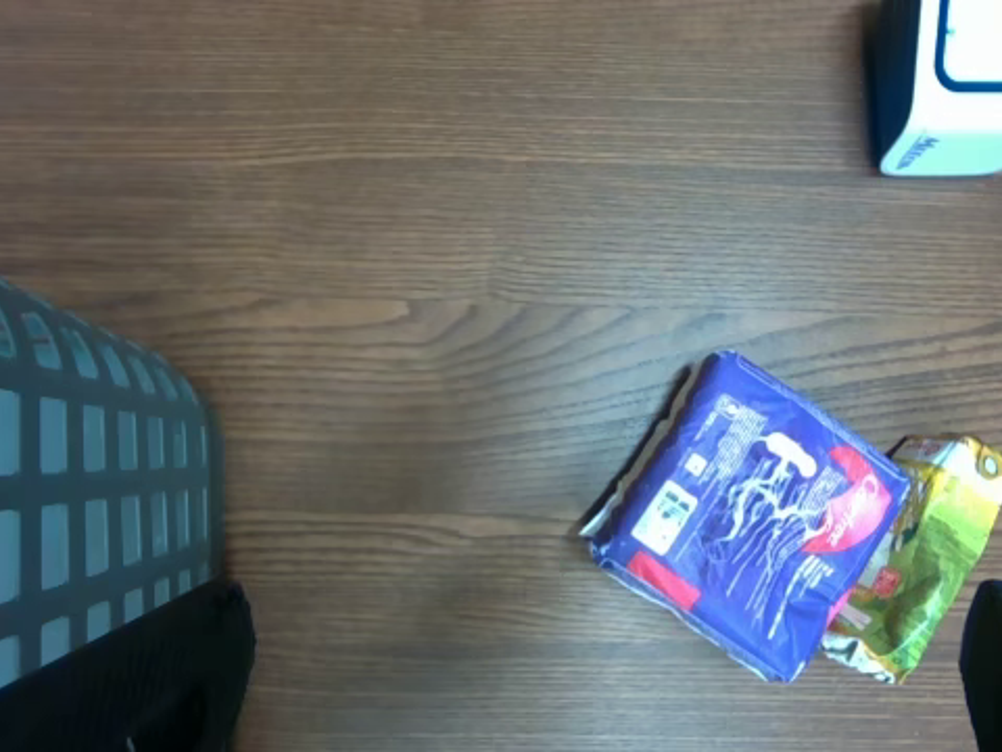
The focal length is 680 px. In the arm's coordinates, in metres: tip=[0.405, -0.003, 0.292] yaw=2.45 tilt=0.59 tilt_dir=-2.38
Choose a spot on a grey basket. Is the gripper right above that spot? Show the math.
Grey basket: at (72, 435)
Spot straight below the gripper: (552, 505)
Offset right in the image ≈ -0.169 m
Offset up in the image ≈ 0.030 m
Image right, in the arm's axes = (cos(yaw), sin(yaw)) = (cos(2.45), sin(2.45)) = (-0.770, 0.638)
Image up, in the arm's axes = (-sin(yaw), cos(yaw)) = (-0.638, -0.770)
Move = offset right * image right + offset up * image up = -0.169 * (-0.770, 0.638) + 0.030 * (-0.638, -0.770) = (0.111, -0.131) m
Goal = tip + move = (0.405, -0.003) + (0.111, -0.131) = (0.516, -0.134) m
Distance to move = sqrt(0.111^2 + (-0.131)^2) = 0.172 m
Lined up (within 0.02 m)? 0.172 >= 0.02, so no
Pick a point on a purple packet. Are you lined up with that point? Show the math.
Purple packet: at (740, 525)
Spot straight below the gripper: (552, 505)
Offset right in the image ≈ 0.092 m
Offset up in the image ≈ -0.006 m
Image right, in the arm's axes = (cos(yaw), sin(yaw)) = (cos(2.45), sin(2.45)) = (-0.770, 0.638)
Image up, in the arm's axes = (-sin(yaw), cos(yaw)) = (-0.638, -0.770)
Move = offset right * image right + offset up * image up = 0.092 * (-0.770, 0.638) + (-0.006) * (-0.638, -0.770) = (-0.067, 0.063) m
Goal = tip + move = (0.405, -0.003) + (-0.067, 0.063) = (0.338, 0.060) m
Distance to move = sqrt((-0.067)^2 + 0.063^2) = 0.092 m
Lined up (within 0.02 m)? 0.092 >= 0.02, so no
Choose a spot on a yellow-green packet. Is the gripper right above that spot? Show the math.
Yellow-green packet: at (929, 552)
Spot straight below the gripper: (552, 505)
Offset right in the image ≈ 0.194 m
Offset up in the image ≈ -0.020 m
Image right, in the arm's axes = (cos(yaw), sin(yaw)) = (cos(2.45), sin(2.45)) = (-0.770, 0.638)
Image up, in the arm's axes = (-sin(yaw), cos(yaw)) = (-0.638, -0.770)
Move = offset right * image right + offset up * image up = 0.194 * (-0.770, 0.638) + (-0.020) * (-0.638, -0.770) = (-0.137, 0.139) m
Goal = tip + move = (0.405, -0.003) + (-0.137, 0.139) = (0.268, 0.136) m
Distance to move = sqrt((-0.137)^2 + 0.139^2) = 0.195 m
Lined up (within 0.02 m)? 0.195 >= 0.02, so no
